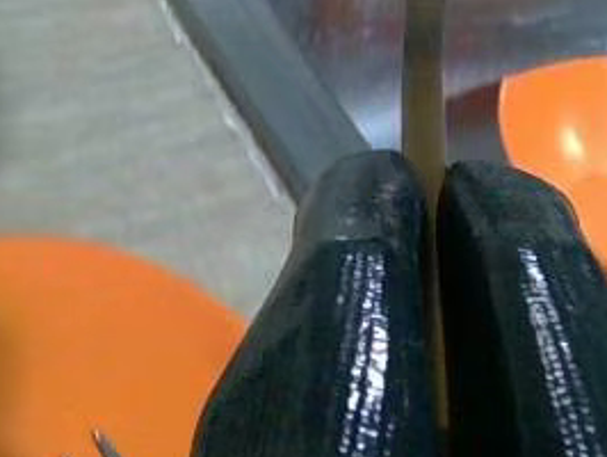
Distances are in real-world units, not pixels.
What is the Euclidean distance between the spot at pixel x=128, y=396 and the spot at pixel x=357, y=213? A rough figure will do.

Around 12 cm.

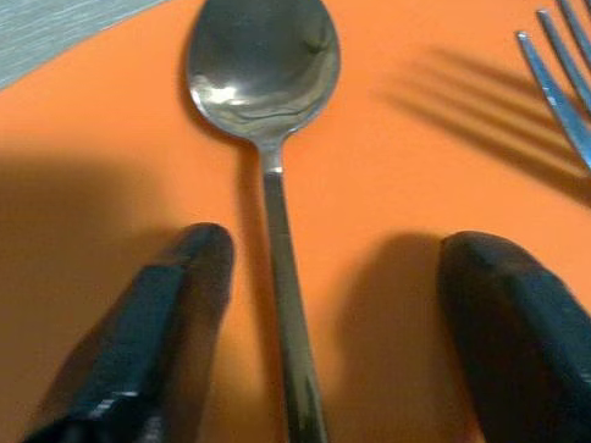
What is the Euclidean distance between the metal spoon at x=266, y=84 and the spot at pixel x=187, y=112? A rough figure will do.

Around 2 cm.

